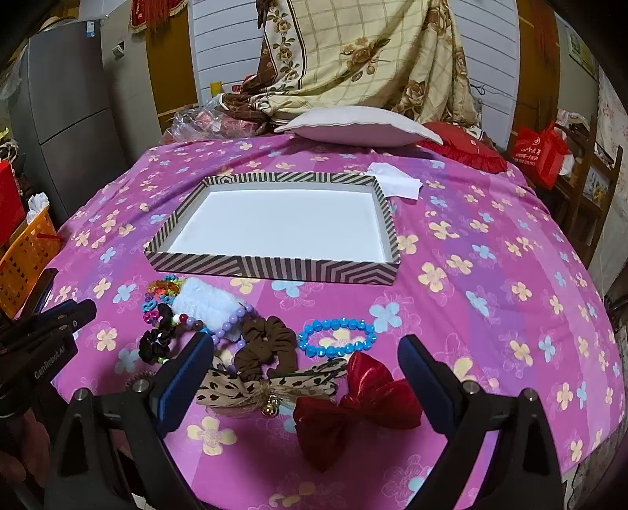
Find a pillow and give the pixel. -> (361,127)
Tell me how far into the scene the red bow sits, measured from the camera. -> about 162 mm
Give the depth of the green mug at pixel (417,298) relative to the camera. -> I can't tell, because I don't see any green mug.
Point to a brown scrunchie. -> (266,344)
Is the spot at (498,313) or the white paper at pixel (396,180) the nearer one? -> the spot at (498,313)
